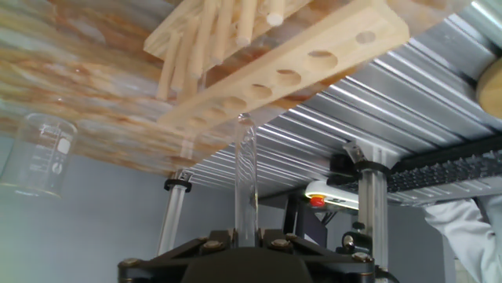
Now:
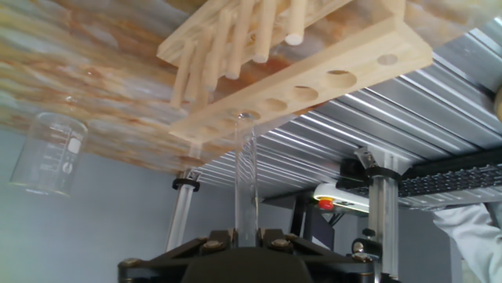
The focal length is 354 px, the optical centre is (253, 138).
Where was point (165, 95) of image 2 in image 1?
[153, 91]
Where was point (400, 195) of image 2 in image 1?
[390, 190]
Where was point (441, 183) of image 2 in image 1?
[430, 176]
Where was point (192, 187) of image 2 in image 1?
[184, 188]
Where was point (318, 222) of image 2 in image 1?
[311, 221]
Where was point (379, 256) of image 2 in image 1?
[369, 249]
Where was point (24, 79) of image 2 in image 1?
[12, 78]
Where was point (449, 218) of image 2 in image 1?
[441, 215]
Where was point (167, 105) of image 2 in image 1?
[156, 102]
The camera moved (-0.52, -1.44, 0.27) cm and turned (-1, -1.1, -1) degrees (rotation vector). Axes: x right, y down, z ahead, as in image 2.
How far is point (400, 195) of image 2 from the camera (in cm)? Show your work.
Same point in image 1: (390, 190)
Lens distortion: small
With the camera's turn undone = (390, 190) rotated by (1, 1.1, 1) degrees = (397, 187)
Parallax in y = 187 - 195 = -8 px, too small to triangulate
Estimated depth: about 67.9 cm
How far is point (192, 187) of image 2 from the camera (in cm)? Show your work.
Same point in image 1: (184, 188)
Lens distortion: small
With the camera's turn undone = (184, 188) rotated by (1, 1.1, 1) degrees = (190, 180)
Parallax in y = 180 - 187 = -7 px, too small to triangulate
Estimated depth: about 81.4 cm
